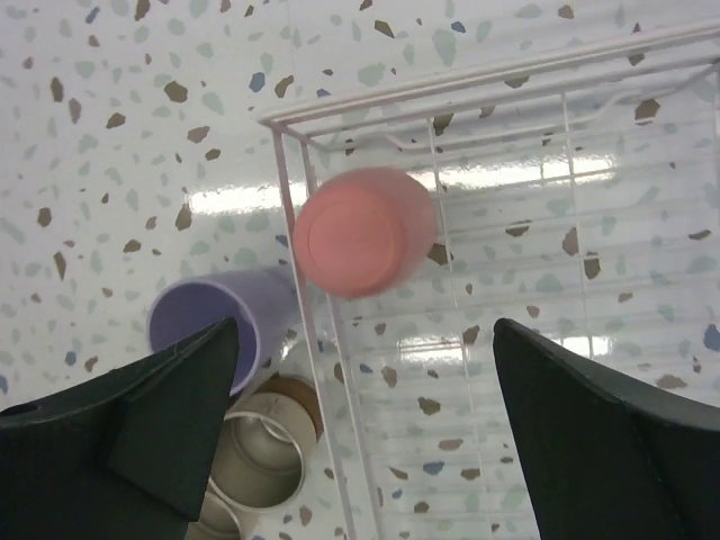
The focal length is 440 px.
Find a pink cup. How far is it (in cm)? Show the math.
Position in the image: (366, 230)
Edges: (338, 175), (390, 286)
Apparent size = √((390 - 338)² + (286 - 175)²) = 123 px
True size ≈ 5.7 cm
Distance = focal length · true size / apparent size = 440 · 5.7 / 123 = 20.4 cm
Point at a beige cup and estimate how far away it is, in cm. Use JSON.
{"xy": [268, 438], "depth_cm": 37.4}
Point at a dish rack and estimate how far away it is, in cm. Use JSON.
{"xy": [566, 162], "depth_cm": 32.0}
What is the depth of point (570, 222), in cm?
32.6
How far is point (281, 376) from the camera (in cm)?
38.5
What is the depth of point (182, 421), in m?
0.106
